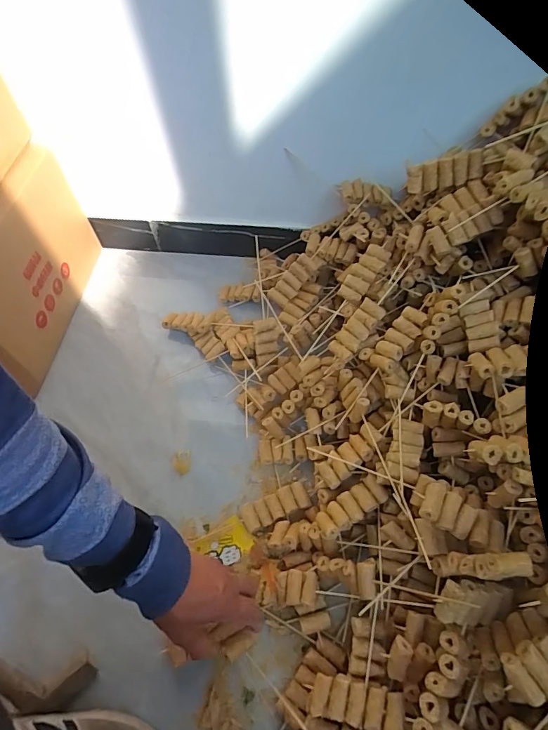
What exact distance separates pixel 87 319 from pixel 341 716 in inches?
28.32

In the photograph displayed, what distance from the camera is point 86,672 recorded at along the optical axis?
0.493 m

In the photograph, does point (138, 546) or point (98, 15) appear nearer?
point (138, 546)

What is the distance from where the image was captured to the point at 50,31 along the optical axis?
708 millimetres

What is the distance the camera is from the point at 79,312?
0.788 m

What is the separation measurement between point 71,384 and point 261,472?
35.1 cm

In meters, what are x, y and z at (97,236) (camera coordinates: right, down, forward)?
(-0.372, -0.270, 0.860)

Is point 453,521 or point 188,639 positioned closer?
point 188,639

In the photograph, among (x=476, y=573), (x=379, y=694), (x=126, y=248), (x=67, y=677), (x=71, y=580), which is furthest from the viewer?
(x=126, y=248)

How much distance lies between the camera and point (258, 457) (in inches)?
24.83

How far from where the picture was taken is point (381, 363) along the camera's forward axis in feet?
1.843

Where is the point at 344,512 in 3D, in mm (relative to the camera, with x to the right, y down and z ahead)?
(89, 186, 518)

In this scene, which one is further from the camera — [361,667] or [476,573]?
[361,667]

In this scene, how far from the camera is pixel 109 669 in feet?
1.655

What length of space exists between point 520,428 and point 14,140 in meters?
0.817

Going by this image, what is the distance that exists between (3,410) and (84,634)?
415 mm

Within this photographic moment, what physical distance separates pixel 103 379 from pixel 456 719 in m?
0.643

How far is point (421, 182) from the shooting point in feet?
1.931

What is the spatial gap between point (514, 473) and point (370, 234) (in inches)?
16.65

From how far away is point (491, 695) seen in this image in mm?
388

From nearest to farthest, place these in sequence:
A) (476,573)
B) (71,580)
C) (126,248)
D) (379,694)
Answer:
(476,573) → (379,694) → (71,580) → (126,248)

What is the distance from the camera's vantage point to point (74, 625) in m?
0.536

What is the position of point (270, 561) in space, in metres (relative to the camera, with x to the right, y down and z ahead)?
(-0.005, 0.262, 0.542)
